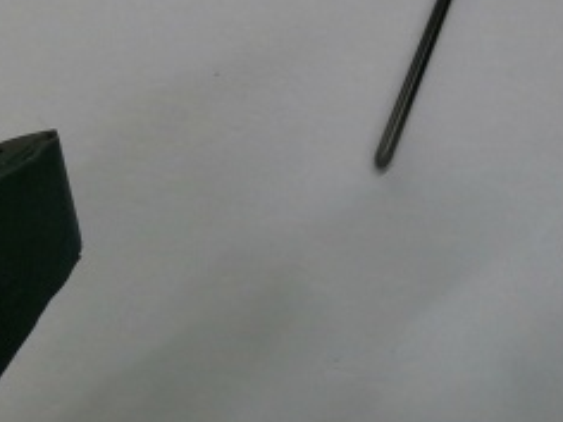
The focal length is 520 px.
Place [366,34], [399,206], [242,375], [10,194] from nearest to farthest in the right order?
[10,194]
[242,375]
[399,206]
[366,34]

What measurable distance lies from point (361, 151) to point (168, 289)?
77 millimetres

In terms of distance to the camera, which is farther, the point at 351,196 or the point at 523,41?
the point at 523,41

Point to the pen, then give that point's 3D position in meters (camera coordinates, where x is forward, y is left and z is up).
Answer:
(421, 48), at (0.191, -0.052, 0.061)

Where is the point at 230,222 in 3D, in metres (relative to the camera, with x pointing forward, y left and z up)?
(0.164, 0.016, -0.004)

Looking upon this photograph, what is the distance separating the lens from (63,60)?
0.19m

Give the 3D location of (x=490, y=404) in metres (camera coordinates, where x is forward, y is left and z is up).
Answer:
(0.144, -0.059, -0.054)

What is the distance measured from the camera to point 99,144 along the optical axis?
0.17 m

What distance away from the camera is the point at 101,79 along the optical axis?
0.18m

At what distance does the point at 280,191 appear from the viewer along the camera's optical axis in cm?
16.8

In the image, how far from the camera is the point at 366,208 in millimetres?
166

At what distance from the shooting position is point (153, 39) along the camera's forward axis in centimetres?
19.1

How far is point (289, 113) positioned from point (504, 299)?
92 mm

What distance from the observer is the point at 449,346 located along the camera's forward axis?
0.15 m

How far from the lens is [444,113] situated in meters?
0.18

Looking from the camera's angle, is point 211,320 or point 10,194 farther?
point 211,320

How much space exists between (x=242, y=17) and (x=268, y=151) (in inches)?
2.32

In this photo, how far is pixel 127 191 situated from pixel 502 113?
0.433 ft
